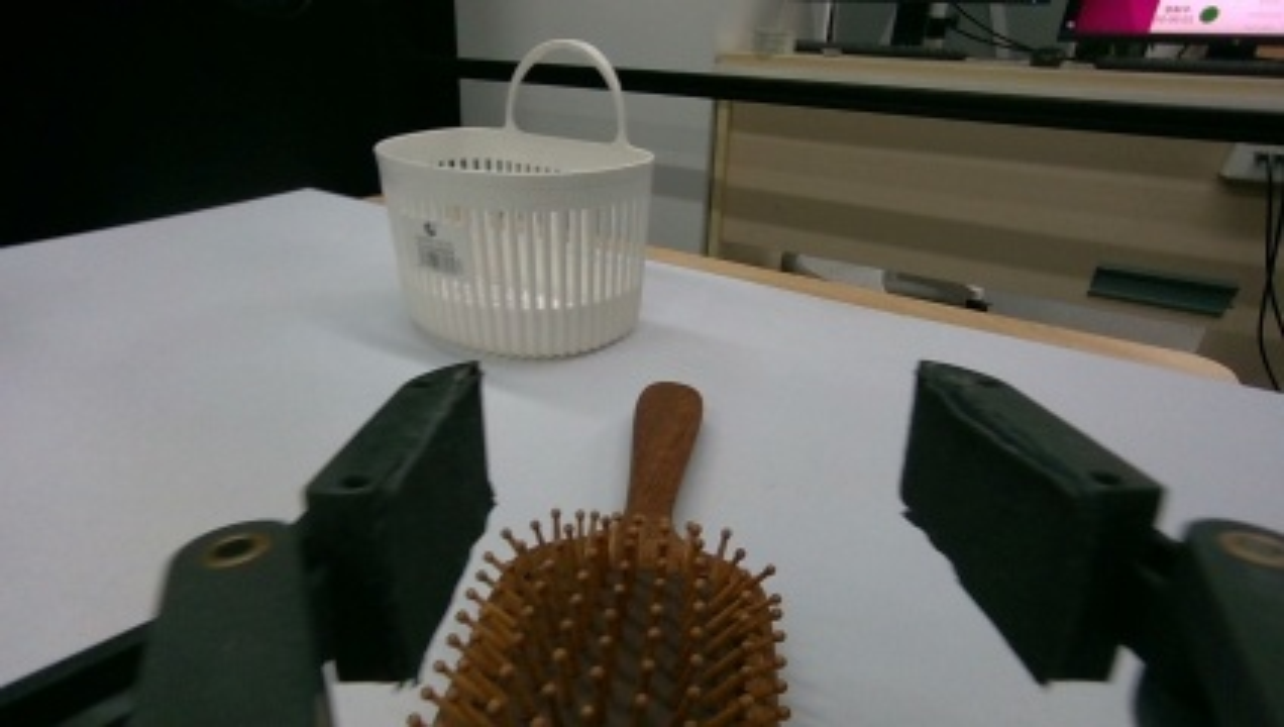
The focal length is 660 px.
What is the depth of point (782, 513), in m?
0.250
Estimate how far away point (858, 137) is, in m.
1.359
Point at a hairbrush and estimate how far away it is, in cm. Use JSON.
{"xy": [622, 631], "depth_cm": 15.4}
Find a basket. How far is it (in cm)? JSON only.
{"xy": [519, 204], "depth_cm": 31.2}
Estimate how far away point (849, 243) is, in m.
1.470
